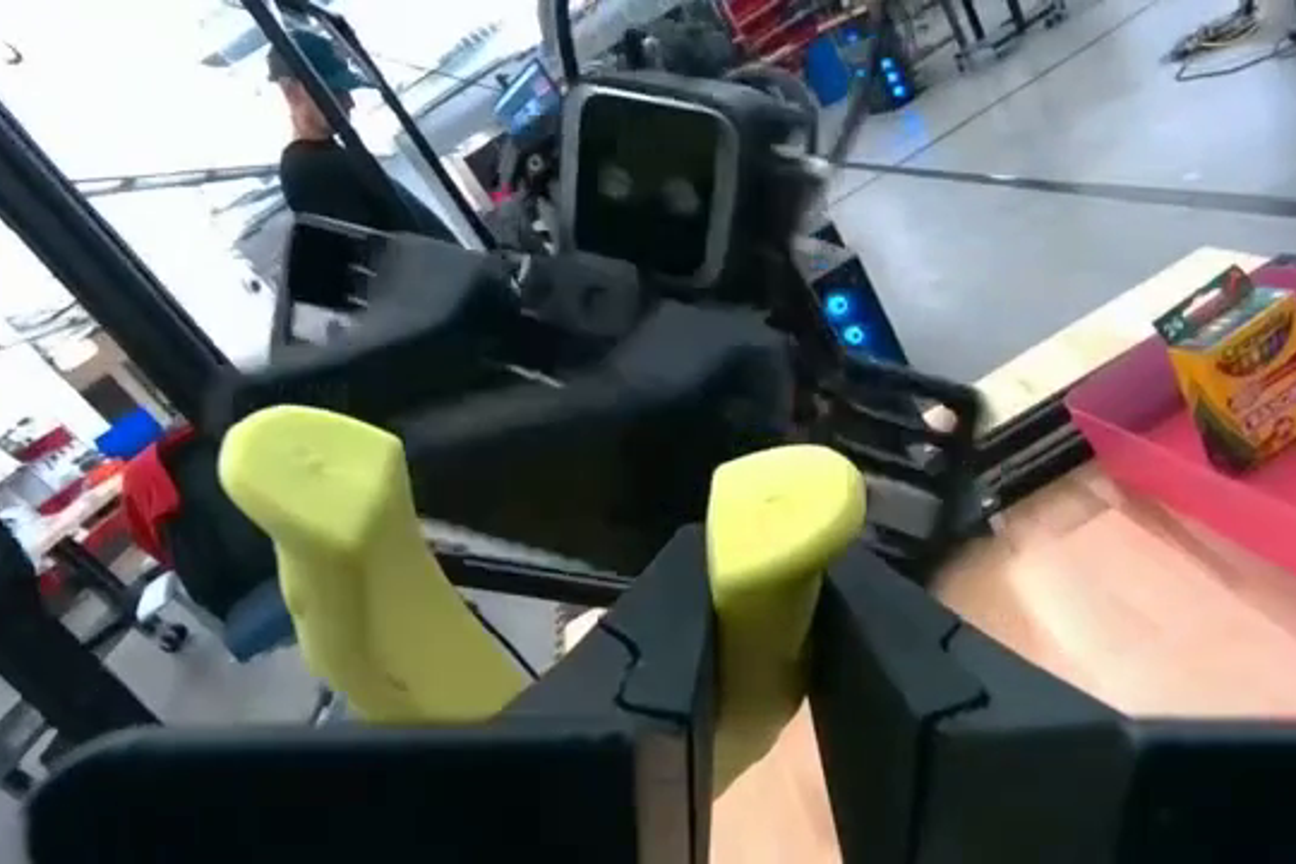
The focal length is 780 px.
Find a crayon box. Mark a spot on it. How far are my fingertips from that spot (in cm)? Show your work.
Where the fingertips would meet: pixel (764, 559), depth ≈ 10.9 cm
Crayon box: pixel (1239, 368), depth ≈ 47.5 cm
Forward = object depth - fingertip depth = 47.5 - 10.9 = 36.6 cm
Right of the fingertips ≈ 32.7 cm
Down from the fingertips ≈ -5.4 cm
Straight-line distance = √(forward² + right² + down²) = √(36.6² + 32.7² + (-5.4)²) = 49.4 cm
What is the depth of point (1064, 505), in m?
0.569
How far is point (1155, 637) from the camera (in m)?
0.444
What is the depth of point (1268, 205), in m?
2.283
